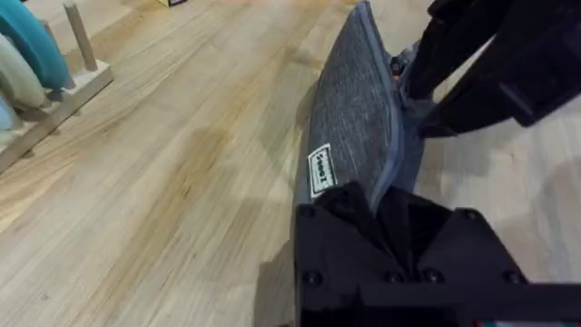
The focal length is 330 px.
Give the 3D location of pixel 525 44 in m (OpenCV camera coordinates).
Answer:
(0.106, -0.054, 0.148)

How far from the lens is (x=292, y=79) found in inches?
13.73

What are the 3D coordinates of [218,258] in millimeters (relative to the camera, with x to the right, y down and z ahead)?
(-46, 61, 221)

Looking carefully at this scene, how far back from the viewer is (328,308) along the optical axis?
0.100 meters

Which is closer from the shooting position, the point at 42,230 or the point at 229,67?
the point at 42,230

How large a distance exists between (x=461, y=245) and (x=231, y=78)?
27.2cm

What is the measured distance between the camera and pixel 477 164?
1.069 feet

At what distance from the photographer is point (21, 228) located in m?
0.208

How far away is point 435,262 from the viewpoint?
0.356 ft

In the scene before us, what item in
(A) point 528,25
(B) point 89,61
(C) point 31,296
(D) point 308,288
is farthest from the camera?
(B) point 89,61

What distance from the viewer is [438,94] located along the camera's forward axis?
0.384m

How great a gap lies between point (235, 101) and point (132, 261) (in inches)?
6.56

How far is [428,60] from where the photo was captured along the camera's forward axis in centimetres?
24.7

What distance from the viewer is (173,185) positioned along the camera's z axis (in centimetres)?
24.6

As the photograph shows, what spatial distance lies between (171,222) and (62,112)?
12.6 cm

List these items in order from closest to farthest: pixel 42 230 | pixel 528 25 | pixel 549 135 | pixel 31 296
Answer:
1. pixel 528 25
2. pixel 31 296
3. pixel 42 230
4. pixel 549 135

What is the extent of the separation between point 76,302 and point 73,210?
62 mm

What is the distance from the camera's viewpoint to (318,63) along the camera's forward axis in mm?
374

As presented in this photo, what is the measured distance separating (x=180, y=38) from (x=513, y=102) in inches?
12.38

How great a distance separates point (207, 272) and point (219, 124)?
131 mm

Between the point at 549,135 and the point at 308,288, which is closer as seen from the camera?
the point at 308,288

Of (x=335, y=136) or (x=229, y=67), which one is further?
(x=229, y=67)

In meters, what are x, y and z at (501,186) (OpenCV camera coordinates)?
(0.203, 0.019, 0.314)
